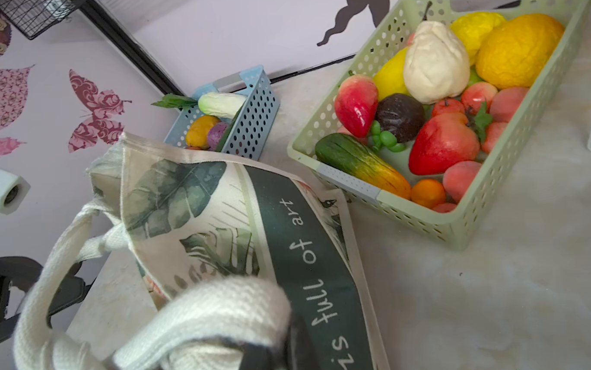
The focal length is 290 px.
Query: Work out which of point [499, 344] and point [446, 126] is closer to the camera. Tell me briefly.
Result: Point [499, 344] is closer.
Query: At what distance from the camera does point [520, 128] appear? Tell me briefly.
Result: Looks like 0.258 m.
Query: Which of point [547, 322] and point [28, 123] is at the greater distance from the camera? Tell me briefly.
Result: My answer is point [28, 123].
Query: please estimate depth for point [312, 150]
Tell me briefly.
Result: Its depth is about 0.389 m.
